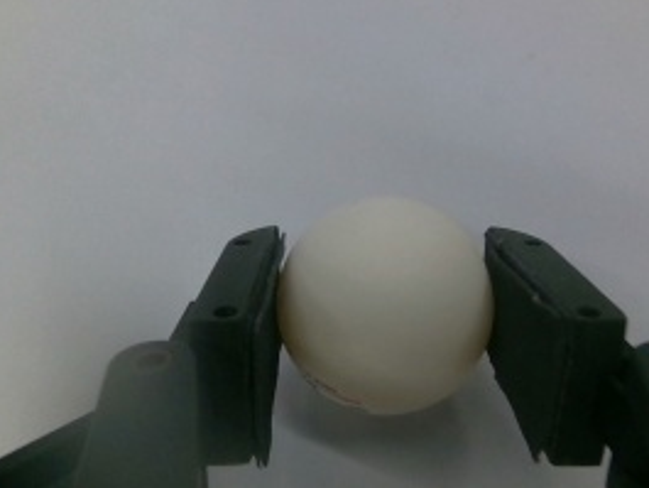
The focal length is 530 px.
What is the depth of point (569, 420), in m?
0.073
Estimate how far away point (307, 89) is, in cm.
16.6
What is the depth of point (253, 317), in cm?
7.3
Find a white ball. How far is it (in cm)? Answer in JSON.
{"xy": [383, 288], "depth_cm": 7.5}
